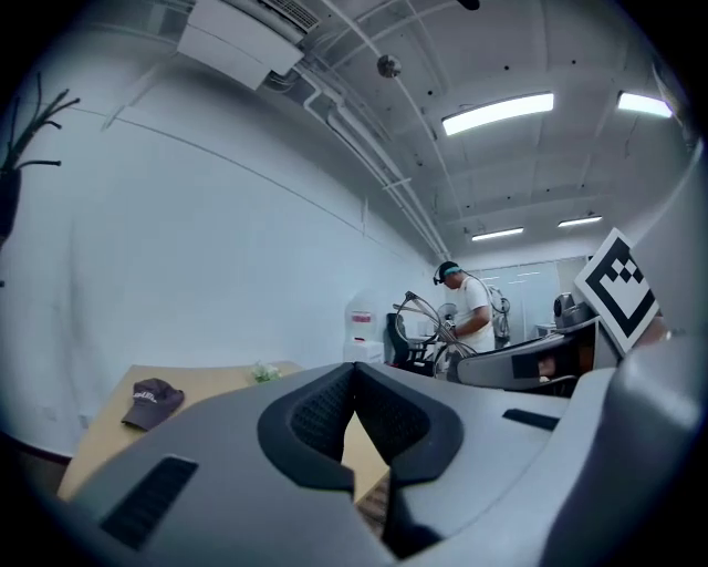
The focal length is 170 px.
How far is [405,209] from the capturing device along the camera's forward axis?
9.334ft

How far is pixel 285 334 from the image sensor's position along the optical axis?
51.80 inches

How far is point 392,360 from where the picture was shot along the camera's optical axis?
243.5 centimetres

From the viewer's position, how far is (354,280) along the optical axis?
6.856ft

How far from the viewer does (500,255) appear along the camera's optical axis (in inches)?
161.90

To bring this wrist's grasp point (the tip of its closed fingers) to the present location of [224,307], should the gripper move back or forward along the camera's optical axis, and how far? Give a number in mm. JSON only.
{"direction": "forward", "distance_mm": 872}

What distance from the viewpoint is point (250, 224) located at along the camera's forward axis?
3.943 feet

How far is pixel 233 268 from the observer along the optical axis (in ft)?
3.516

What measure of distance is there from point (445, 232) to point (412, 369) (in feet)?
14.183

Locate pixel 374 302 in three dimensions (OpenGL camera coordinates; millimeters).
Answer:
(211, -264, -1886)

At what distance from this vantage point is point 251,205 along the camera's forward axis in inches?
47.97

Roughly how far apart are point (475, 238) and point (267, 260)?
5.371 metres

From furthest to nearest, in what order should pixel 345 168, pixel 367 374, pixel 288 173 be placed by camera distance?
pixel 345 168 > pixel 288 173 > pixel 367 374

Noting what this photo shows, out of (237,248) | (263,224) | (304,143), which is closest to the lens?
(237,248)

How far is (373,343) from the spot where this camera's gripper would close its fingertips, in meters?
1.701

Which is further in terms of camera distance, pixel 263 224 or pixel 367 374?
pixel 263 224

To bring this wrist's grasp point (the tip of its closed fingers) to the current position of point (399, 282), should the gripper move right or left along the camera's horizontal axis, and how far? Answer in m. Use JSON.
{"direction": "right", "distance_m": 0.802}

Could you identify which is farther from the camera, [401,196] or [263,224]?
[401,196]

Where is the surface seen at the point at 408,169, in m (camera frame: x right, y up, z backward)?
(1.022, 2.130, -2.827)

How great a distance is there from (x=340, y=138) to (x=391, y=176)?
0.964 m

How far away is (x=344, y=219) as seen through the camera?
211.0cm

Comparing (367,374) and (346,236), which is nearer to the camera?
(367,374)

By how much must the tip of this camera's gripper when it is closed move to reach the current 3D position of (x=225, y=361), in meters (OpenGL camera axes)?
(-0.913, -0.514, -0.805)

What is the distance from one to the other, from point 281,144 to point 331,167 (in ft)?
2.470

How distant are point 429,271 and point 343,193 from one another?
3.390 m

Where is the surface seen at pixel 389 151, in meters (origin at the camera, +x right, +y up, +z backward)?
(0.557, 2.113, -2.324)

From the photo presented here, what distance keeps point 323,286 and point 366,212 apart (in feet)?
4.874
